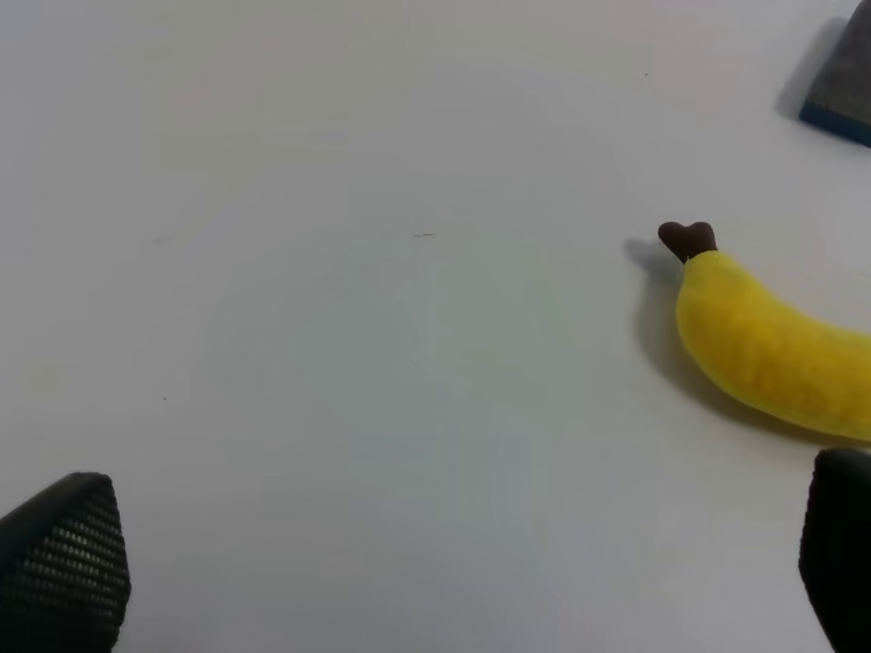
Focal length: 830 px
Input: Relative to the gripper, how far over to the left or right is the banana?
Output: For the fingers to line up with the banana, the hand should shift 15.9 cm right.
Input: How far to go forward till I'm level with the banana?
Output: The banana lies ahead of the gripper tips, along the gripper axis, by 23.2 cm.
